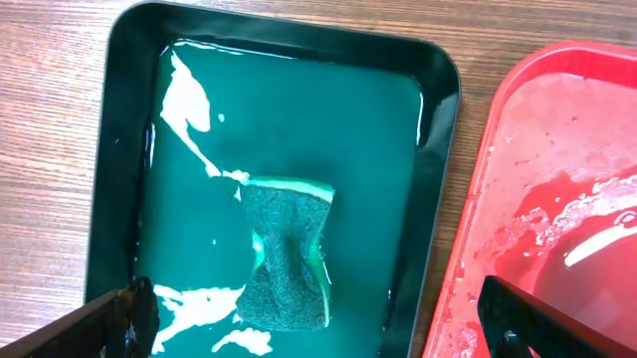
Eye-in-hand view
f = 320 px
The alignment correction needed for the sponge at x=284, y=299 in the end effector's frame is 2.0 centimetres to the left and 7.5 centimetres down.
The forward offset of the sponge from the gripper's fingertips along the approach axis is 6.9 centimetres.
